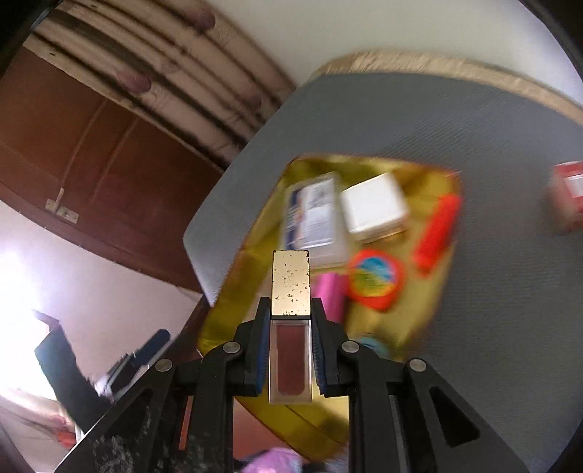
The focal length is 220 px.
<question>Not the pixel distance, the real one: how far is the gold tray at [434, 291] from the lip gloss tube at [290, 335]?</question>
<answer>13.5 cm.</answer>
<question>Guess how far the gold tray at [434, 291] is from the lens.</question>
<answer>16.2 cm.</answer>
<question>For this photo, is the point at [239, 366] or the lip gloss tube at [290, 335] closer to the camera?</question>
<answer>The point at [239, 366].</answer>
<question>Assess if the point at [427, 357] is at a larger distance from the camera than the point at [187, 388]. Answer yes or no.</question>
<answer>Yes.</answer>
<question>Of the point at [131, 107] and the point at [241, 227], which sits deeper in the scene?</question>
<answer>The point at [131, 107].</answer>
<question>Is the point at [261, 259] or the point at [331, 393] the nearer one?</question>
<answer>The point at [331, 393].</answer>
